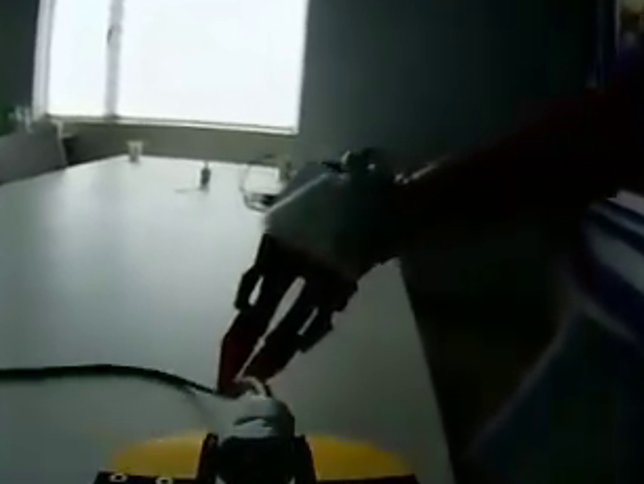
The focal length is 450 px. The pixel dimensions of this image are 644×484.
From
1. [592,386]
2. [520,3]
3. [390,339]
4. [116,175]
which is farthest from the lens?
[520,3]

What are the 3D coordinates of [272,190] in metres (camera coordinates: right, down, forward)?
(-0.166, -0.175, 1.497)

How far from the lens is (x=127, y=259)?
2.382ft

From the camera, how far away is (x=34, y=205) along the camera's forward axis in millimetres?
985

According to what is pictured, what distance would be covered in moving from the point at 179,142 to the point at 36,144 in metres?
1.065

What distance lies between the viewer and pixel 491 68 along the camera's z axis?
2.161m

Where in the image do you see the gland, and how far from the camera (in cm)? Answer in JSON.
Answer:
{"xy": [257, 436], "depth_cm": 10.9}

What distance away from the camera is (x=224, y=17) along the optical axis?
231.1cm

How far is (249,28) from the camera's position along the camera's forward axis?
7.597ft

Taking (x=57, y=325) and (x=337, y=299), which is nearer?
(x=337, y=299)

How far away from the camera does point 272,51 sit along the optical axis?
2339mm

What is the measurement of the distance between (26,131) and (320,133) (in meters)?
1.482

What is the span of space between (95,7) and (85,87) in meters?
0.557

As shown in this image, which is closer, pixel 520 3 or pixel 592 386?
pixel 592 386

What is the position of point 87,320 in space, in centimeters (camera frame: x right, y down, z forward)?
(-29.4, 10.2, 50.3)

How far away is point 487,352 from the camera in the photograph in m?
2.247

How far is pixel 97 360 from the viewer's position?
42.8cm

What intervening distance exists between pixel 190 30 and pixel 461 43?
1552 millimetres
